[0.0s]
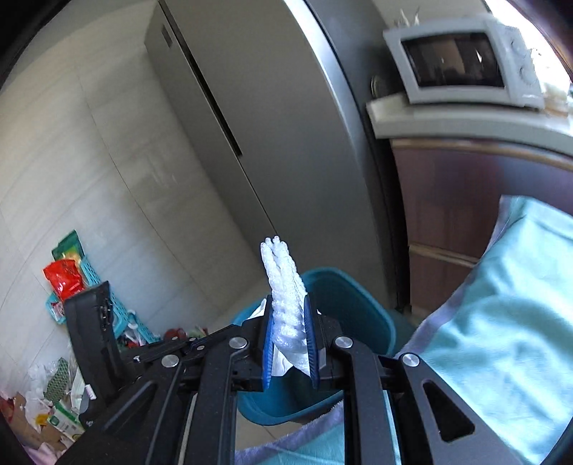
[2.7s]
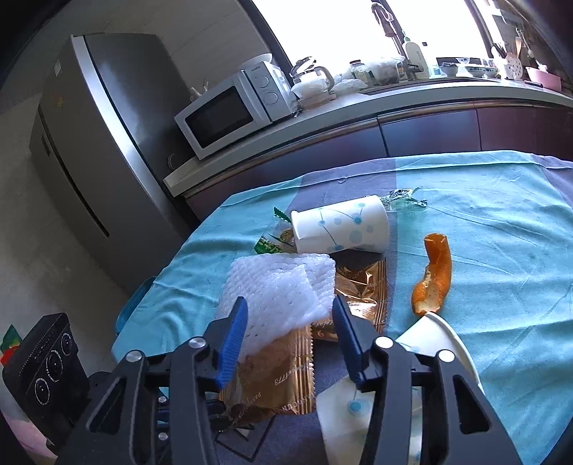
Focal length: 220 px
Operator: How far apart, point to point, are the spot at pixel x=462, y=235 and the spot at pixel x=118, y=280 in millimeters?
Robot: Around 1635 millimetres
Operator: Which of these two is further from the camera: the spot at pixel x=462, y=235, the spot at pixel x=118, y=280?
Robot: The spot at pixel x=118, y=280
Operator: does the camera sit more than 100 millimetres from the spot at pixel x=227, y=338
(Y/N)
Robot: N
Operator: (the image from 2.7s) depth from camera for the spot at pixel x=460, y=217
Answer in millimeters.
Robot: Around 176 millimetres
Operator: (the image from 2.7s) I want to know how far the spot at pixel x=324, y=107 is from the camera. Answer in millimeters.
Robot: Around 622 millimetres
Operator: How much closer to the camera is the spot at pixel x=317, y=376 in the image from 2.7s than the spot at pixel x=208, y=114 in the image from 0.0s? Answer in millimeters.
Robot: 574 millimetres
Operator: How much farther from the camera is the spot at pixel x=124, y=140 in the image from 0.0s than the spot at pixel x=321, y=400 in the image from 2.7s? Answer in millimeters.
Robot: 704 millimetres
